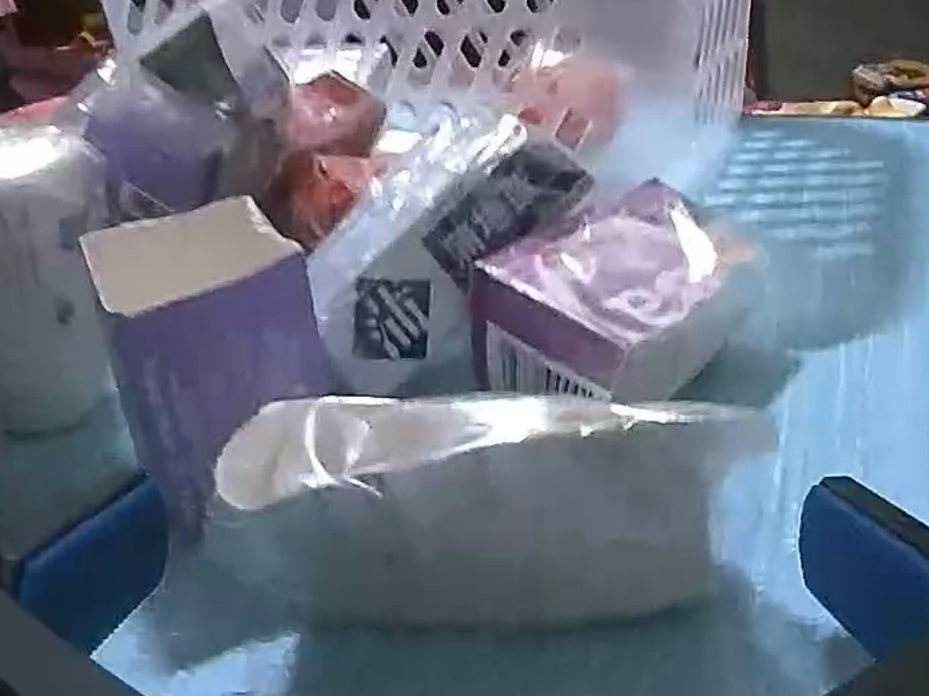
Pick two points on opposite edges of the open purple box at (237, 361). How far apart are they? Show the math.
True size: about 3.9 cm
Edge pixels: (121, 392), (323, 340)
Apparent size = sqrt((323 - 121)^2 + (392 - 340)^2) = 209 px
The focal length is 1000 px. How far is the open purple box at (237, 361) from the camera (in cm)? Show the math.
Distance = focal length * true size / apparent size = 1000 * 3.9 / 209 = 18.7 cm
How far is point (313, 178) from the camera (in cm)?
24.9
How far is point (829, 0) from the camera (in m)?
2.49
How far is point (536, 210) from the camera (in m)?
0.23
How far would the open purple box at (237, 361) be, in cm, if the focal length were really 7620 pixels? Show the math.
Distance = focal length * true size / apparent size = 7620 * 3.9 / 209 = 142.2 cm
